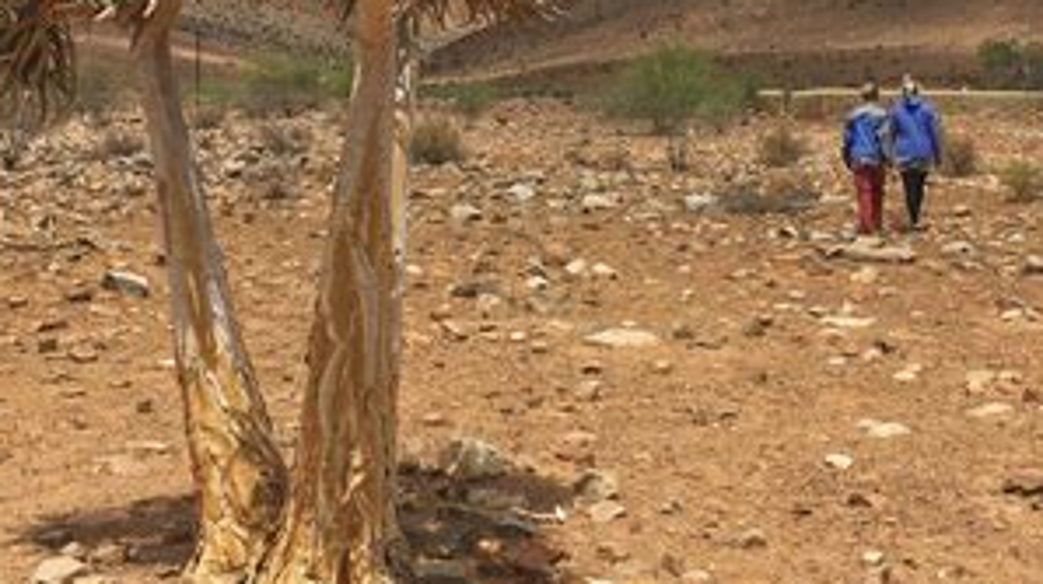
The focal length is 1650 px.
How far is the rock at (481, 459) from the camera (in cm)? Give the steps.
Edge pixels: (439, 464), (515, 464)
Actual span ≈ 36.6 cm
Span in pixels = 515 - 439 = 76 px
Depth = focal length * actual span / span in pixels = 1650 * 36.6 / 76 = 794.6 cm
